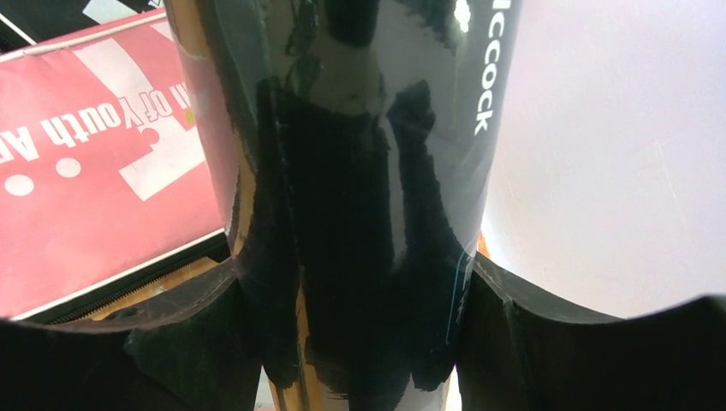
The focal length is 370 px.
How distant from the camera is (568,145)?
0.488m

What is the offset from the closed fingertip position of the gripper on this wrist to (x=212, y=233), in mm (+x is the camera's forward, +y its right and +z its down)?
(116, -100, 4)

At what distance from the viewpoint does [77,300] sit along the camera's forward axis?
20.8cm

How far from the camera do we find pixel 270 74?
64mm

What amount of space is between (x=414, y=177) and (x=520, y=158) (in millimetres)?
514

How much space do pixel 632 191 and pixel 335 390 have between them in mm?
502

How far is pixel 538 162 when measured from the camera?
51.8 centimetres

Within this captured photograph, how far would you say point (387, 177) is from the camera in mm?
71

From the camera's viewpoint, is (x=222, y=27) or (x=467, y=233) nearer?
(x=222, y=27)

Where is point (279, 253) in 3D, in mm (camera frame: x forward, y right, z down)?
(81, -17, 11)

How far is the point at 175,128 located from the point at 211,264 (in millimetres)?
103

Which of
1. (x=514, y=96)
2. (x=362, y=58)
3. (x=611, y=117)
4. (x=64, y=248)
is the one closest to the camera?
(x=362, y=58)

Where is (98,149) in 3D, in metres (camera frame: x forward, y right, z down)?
(0.228, -0.163, -0.034)

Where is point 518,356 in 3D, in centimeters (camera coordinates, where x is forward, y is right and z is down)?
(7.8, 3.4, 3.3)

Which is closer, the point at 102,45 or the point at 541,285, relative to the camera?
the point at 102,45

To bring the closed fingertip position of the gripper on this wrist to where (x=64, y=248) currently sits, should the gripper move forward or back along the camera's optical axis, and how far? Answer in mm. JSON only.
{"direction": "forward", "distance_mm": 61}

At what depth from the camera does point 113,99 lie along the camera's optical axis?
23.8cm

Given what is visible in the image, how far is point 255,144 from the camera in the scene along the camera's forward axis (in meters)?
0.071

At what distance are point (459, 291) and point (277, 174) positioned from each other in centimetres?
5.6

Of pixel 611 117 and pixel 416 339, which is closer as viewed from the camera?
pixel 416 339

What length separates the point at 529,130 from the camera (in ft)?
1.694

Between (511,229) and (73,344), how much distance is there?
0.582 m

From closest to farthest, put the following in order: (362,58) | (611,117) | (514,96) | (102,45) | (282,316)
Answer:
(362,58) → (282,316) → (102,45) → (611,117) → (514,96)

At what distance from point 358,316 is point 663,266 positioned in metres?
0.524

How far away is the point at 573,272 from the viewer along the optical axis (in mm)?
516

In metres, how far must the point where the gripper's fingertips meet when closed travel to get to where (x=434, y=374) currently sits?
0.061

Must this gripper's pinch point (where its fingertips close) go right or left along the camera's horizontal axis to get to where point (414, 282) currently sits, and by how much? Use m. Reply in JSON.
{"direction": "right", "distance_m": 0.019}
